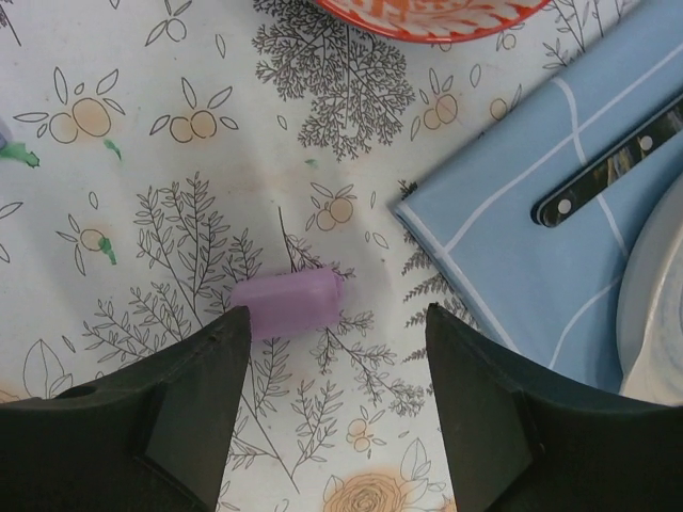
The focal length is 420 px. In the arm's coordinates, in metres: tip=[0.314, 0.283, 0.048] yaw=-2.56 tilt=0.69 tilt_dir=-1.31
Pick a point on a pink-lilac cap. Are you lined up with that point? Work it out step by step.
Pink-lilac cap: pixel (286, 303)
Where the gripper would land, going straight down: (330, 303)
Offset right in the picture ≈ -0.017 m
Offset up in the picture ≈ 0.002 m
Picture right, in the arm's axes = (cos(yaw), sin(yaw)) = (cos(-2.56), sin(-2.56)) = (-0.836, -0.549)
Picture up, in the arm's axes = (-sin(yaw), cos(yaw)) = (0.549, -0.836)
Move = offset right × picture right + offset up × picture up = -0.017 × (-0.836, -0.549) + 0.002 × (0.549, -0.836) = (0.015, 0.008) m
Goal = tip + move = (0.314, 0.283) + (0.015, 0.008) = (0.329, 0.291) m
Length of the move = √(0.015² + 0.008²) = 0.017 m
Lined up (within 0.02 m)? 0.017 < 0.02, so yes
